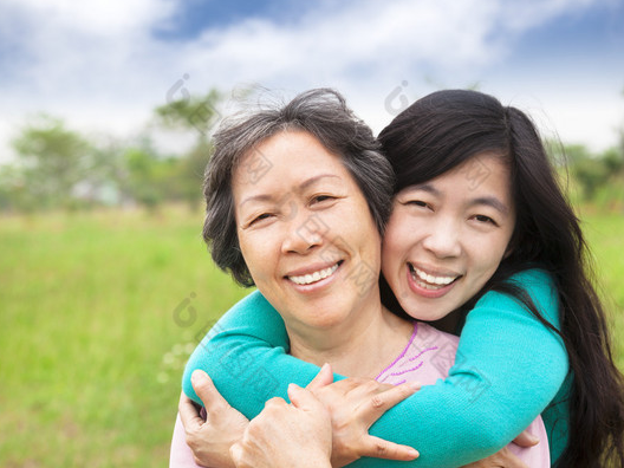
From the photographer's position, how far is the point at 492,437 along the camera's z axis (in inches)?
66.0

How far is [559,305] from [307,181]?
102cm

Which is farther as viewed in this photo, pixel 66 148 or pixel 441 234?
pixel 66 148

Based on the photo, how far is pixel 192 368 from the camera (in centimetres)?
208

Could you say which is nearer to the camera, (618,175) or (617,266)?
(617,266)

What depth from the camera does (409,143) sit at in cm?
209

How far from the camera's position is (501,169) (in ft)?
6.79

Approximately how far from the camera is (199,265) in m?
10.1

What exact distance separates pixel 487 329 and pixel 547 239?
1.79ft

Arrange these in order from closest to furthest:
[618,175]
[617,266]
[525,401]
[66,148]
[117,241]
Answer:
1. [525,401]
2. [617,266]
3. [117,241]
4. [618,175]
5. [66,148]

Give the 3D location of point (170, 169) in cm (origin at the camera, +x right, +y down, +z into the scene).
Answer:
(-528, -241, 2345)

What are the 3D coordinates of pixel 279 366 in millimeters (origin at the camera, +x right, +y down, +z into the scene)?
(-99, 406, 1909)

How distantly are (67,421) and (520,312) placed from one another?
5184 mm

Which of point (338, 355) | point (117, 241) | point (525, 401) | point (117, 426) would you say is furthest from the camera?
point (117, 241)

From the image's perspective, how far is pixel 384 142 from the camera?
2205 millimetres

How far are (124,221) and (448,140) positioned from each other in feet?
55.3

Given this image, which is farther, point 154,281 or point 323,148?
point 154,281

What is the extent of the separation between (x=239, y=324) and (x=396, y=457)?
28.6 inches

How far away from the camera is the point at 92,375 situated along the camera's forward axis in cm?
666

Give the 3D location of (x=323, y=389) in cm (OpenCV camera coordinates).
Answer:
(3, 43, 174)

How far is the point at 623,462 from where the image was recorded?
232 centimetres

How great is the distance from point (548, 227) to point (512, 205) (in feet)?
0.58

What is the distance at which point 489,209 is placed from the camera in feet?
6.65
